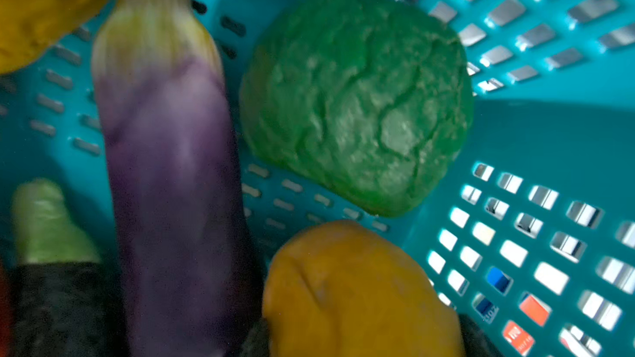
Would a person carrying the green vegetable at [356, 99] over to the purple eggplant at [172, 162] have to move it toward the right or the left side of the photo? Left
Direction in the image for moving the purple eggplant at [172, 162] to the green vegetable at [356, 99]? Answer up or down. Up
